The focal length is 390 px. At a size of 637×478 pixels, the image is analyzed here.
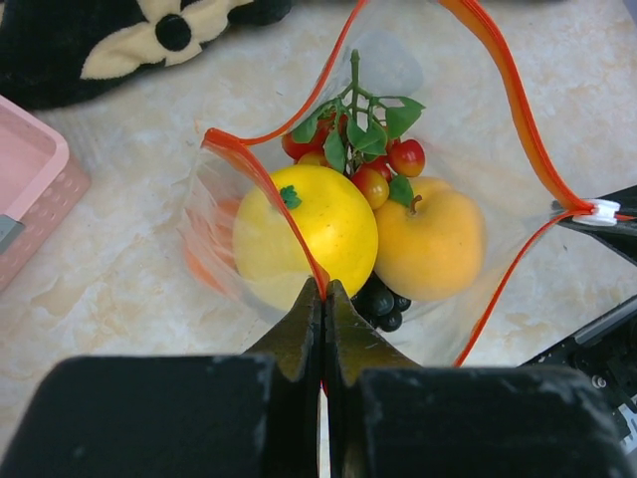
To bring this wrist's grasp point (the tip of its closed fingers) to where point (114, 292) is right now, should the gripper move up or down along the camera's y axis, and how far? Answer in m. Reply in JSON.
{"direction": "down", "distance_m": 0.027}

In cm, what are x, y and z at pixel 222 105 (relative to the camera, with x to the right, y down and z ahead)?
(-10.1, -13.4, 38.7)

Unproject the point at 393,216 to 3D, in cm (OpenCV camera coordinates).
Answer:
(4.2, -1.4, 23.5)

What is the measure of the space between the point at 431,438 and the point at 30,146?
0.410 meters

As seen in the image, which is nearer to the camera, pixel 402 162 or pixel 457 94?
pixel 402 162

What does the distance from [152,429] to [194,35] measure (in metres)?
0.384

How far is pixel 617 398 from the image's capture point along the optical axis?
40.8 centimetres

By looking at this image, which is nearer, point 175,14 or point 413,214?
point 413,214

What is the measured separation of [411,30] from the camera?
0.455 meters

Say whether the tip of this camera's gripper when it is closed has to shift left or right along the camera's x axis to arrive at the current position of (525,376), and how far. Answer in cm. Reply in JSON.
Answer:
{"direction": "right", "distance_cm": 1.7}

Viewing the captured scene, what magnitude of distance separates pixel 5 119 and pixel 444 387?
0.381 metres

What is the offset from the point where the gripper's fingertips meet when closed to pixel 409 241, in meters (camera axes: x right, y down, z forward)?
(0.050, -0.018, 0.082)

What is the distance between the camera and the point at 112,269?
0.338 meters

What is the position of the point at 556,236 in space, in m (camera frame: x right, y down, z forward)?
(0.268, -0.003, 0.444)

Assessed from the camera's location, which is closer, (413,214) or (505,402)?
(505,402)

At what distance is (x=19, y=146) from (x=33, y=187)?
0.109 meters

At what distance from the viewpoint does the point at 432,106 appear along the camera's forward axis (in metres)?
0.442

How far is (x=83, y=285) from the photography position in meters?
0.331

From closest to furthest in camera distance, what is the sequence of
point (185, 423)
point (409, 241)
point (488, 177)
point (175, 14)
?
1. point (185, 423)
2. point (409, 241)
3. point (175, 14)
4. point (488, 177)

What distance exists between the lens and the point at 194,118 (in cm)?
37.9

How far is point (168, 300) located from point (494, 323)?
1.066 feet

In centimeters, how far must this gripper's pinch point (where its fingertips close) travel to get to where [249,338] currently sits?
22.5

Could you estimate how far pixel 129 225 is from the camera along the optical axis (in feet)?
1.142

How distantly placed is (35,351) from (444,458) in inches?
15.07

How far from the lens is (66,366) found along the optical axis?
1.42 inches

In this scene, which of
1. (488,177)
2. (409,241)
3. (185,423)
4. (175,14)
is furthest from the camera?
(488,177)

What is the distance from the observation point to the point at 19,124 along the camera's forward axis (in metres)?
0.290
